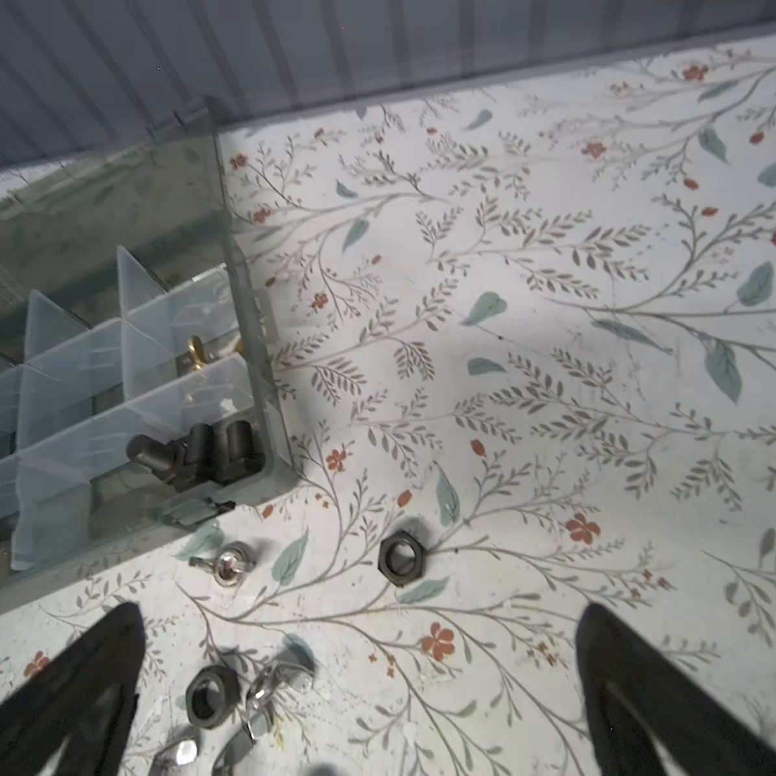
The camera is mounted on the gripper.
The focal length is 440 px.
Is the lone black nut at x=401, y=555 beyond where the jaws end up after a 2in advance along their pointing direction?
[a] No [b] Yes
[b]
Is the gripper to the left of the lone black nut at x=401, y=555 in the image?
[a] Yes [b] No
[a]
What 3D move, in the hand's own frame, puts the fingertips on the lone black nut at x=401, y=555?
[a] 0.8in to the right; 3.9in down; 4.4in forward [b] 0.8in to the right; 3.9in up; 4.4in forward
[a]
